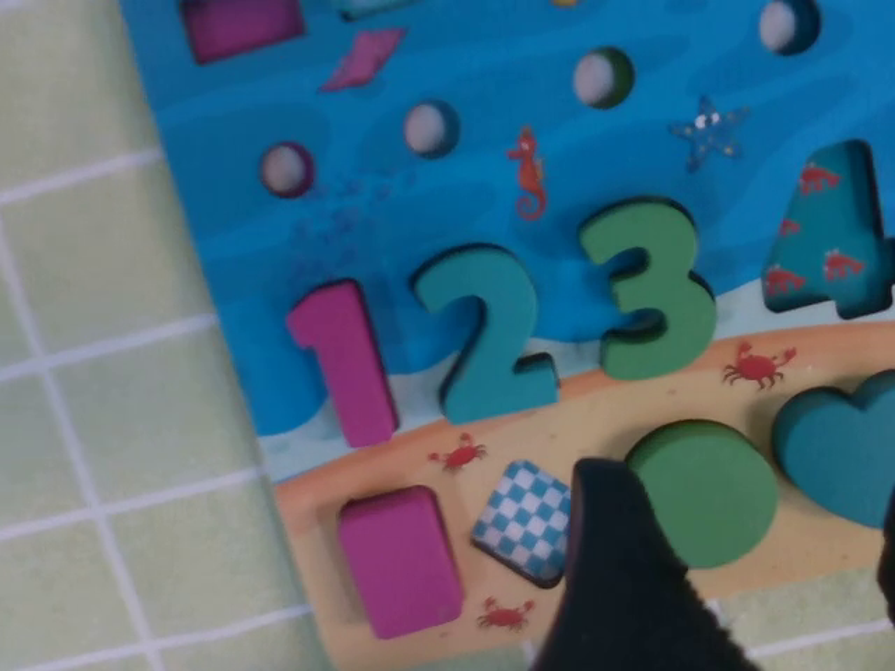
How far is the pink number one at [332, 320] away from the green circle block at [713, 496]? 0.095 metres or so.
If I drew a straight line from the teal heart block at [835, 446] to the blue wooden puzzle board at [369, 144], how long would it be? Estimated: 0.123 metres.
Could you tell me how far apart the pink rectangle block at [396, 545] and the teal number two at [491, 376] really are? Somewhere around 0.046 metres.
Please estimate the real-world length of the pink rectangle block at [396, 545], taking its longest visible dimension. About 0.035 metres.
